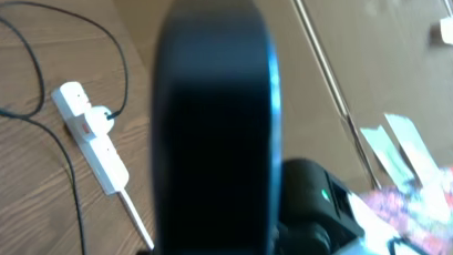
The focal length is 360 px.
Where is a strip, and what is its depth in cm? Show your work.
Location: (385, 150)
Edge pixels: (371, 128), (410, 189)
Size in pixels = √((410 − 371)² + (189 − 128)²) = 72 px
Real size ≈ 19.5 cm
Distance = focal length × real size / size in pixels = 360 × 19.5 / 72 = 97.5 cm
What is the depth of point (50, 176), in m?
0.531
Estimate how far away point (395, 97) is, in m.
0.889
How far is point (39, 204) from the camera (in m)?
0.493
